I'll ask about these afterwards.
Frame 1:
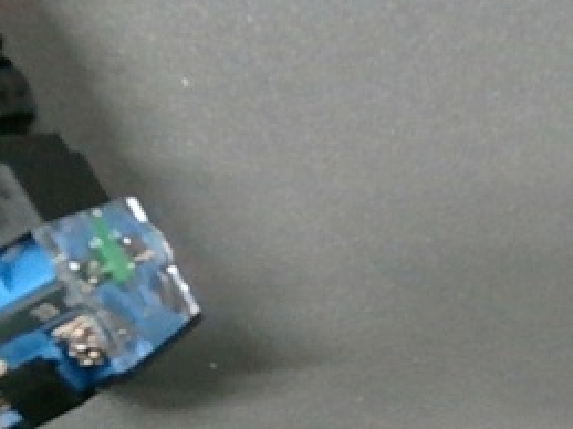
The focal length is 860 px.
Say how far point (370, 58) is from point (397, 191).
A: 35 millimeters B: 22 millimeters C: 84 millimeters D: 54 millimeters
B: 22 millimeters

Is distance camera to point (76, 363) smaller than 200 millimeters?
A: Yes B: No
A: Yes

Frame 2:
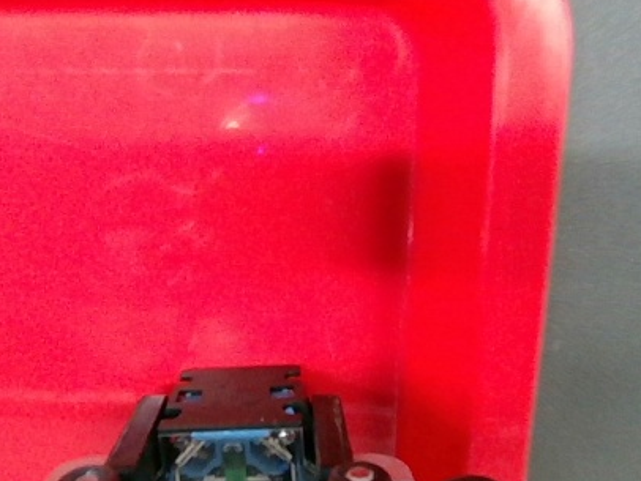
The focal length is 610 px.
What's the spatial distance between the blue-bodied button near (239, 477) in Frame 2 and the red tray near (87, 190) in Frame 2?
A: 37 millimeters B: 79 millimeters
B: 79 millimeters

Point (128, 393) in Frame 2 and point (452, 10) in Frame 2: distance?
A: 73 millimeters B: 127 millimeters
B: 127 millimeters

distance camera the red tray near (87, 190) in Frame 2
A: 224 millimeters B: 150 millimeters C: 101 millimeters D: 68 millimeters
B: 150 millimeters

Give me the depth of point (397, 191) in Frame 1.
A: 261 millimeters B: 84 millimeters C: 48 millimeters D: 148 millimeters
D: 148 millimeters

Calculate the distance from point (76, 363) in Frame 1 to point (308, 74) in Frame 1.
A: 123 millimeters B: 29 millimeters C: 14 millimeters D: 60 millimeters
D: 60 millimeters

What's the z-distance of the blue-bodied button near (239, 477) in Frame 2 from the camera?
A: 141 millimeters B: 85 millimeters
A: 141 millimeters

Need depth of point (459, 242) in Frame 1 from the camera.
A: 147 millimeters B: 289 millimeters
A: 147 millimeters

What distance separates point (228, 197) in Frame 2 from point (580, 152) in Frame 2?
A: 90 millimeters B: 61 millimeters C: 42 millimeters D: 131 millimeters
A: 90 millimeters

